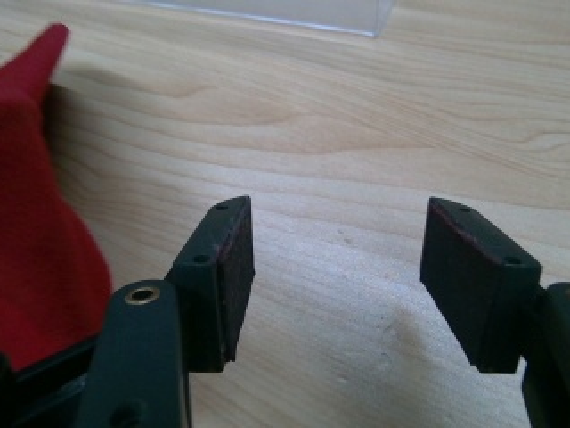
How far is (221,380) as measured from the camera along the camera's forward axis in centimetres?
11.6

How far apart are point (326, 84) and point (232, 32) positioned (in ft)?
0.234

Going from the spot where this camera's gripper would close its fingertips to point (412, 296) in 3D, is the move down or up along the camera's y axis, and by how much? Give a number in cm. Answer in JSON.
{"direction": "down", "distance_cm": 2.3}

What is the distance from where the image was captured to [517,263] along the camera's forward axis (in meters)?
0.067

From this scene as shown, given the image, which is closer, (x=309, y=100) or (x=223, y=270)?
(x=223, y=270)

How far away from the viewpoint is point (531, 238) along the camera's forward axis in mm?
129

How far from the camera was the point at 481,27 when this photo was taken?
19.6 centimetres

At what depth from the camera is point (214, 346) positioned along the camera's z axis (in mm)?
74

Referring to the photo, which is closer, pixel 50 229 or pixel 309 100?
pixel 50 229

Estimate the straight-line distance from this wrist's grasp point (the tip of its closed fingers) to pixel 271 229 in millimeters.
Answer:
38

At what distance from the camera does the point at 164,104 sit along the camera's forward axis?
0.189 metres

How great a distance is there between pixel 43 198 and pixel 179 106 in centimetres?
7.8

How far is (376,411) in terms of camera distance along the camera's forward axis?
106 millimetres

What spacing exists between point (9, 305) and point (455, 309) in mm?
118

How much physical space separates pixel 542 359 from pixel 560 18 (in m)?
0.208

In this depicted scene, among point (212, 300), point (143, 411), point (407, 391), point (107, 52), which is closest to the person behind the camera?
point (143, 411)

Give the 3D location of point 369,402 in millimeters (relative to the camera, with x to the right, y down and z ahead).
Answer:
(24, 53, 107)

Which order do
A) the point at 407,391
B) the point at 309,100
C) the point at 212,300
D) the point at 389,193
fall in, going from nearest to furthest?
the point at 212,300, the point at 407,391, the point at 389,193, the point at 309,100

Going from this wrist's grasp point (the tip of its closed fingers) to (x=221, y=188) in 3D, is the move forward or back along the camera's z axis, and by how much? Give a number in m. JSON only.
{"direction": "forward", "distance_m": 0.047}

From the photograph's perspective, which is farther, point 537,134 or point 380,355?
point 537,134

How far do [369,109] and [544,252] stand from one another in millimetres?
91

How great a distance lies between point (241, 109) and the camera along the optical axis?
0.593 ft

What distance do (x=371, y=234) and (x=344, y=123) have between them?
5.7cm

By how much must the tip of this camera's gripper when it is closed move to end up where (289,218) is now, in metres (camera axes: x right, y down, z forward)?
(-0.013, -0.002, 0.035)

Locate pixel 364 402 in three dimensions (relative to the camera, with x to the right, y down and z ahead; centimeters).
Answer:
(2.3, 5.3, 10.7)

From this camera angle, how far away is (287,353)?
0.118 meters

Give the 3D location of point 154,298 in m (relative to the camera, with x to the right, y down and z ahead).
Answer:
(-0.022, 0.014, 0.066)
